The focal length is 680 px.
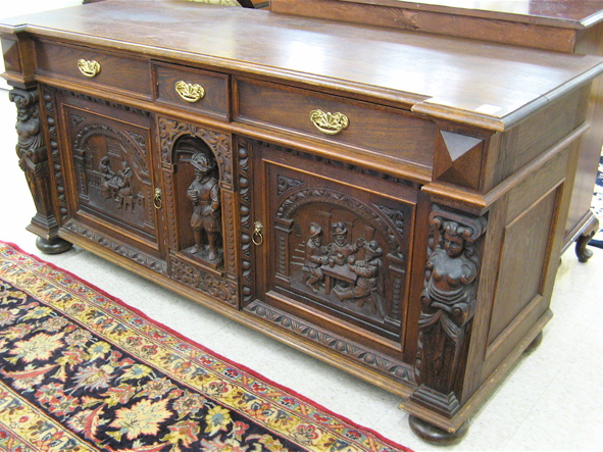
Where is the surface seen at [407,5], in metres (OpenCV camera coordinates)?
(0.32, -0.66, 2.06)

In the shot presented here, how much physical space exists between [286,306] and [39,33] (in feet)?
3.99

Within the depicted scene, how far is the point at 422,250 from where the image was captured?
5.45ft

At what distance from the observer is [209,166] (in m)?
2.01

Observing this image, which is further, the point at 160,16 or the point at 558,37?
the point at 160,16

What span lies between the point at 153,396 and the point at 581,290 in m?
1.52

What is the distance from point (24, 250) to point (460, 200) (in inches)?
74.1

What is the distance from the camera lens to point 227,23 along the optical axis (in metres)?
2.25

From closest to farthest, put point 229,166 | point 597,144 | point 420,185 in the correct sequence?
1. point 420,185
2. point 229,166
3. point 597,144

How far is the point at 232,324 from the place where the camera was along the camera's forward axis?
2227 millimetres

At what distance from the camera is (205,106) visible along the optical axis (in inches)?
75.4

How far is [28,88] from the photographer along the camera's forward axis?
7.80 feet

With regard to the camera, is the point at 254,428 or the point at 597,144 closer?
the point at 254,428

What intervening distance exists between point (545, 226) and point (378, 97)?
0.69 metres

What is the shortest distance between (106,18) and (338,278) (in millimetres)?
1255

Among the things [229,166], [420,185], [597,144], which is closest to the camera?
[420,185]

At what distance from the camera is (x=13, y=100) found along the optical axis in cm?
244

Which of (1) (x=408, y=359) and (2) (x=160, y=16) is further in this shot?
(2) (x=160, y=16)

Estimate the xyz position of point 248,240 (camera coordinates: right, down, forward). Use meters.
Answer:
(-0.16, 0.04, 2.01)

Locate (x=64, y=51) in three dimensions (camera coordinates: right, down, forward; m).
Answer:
(-0.78, -0.58, 2.25)

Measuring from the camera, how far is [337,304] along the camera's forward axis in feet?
6.27

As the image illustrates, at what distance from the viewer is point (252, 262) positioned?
2040 mm

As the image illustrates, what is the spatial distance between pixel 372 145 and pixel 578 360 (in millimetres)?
1005
